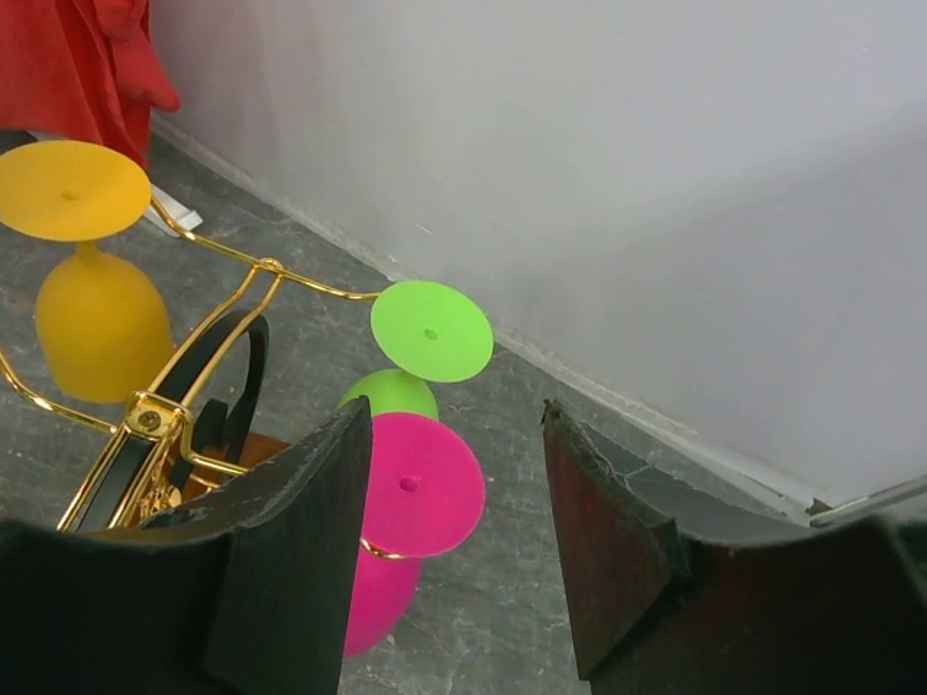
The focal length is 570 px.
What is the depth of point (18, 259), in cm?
54.7
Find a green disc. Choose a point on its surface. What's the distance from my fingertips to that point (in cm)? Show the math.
Where the fingertips would meet: at (456, 413), depth ≈ 14.9 cm
Green disc: at (429, 326), depth ≈ 33.7 cm
Ahead = object depth - fingertip depth = 33.7 - 14.9 = 18.8 cm
Right of the fingertips ≈ -1.8 cm
Down from the fingertips ≈ -3.0 cm
Straight-line distance = √(ahead² + right² + down²) = √(18.8² + (-1.8)² + (-3.0)²) = 19.1 cm
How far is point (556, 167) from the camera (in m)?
0.496
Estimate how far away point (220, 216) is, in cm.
65.1
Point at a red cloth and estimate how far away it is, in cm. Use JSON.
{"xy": [81, 76], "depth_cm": 45.8}
